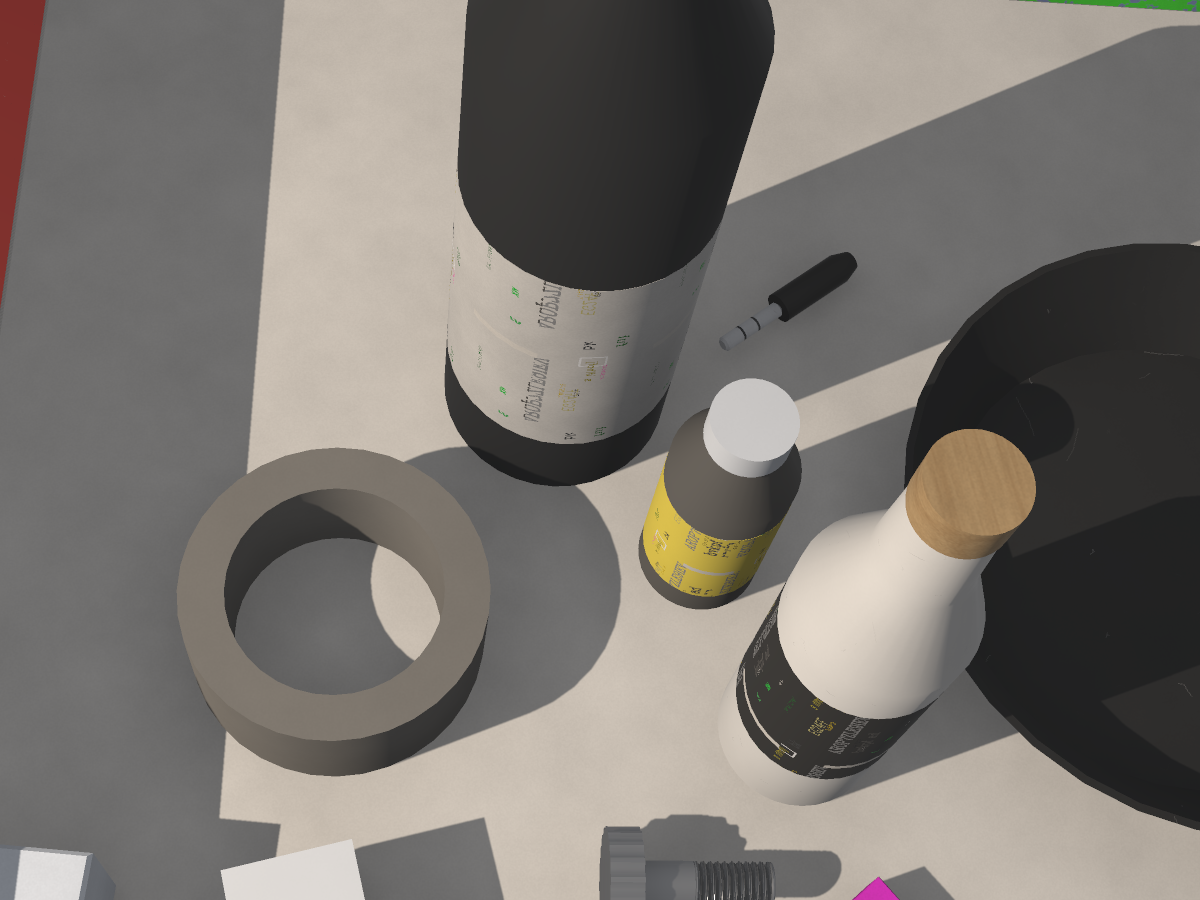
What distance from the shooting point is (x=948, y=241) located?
0.77 m

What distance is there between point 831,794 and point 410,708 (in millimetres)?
157

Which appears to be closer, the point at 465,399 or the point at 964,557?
the point at 964,557

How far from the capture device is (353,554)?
685mm

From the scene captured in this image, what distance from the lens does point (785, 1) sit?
0.81 metres

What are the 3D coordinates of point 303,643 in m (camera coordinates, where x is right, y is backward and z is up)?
(-0.110, -0.669, -0.071)

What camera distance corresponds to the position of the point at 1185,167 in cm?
80.0

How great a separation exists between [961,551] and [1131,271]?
30.3 cm

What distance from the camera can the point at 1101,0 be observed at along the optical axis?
944 mm

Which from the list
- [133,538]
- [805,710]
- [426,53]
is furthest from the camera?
[426,53]

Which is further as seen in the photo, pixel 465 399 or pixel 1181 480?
pixel 1181 480

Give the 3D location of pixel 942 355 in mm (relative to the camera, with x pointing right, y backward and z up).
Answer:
(132, -696, 36)

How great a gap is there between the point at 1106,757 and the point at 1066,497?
10.6 cm

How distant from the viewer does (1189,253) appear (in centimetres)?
72.8

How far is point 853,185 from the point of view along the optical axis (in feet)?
2.55

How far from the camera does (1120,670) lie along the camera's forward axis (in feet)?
2.28

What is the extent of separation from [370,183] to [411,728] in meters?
0.25

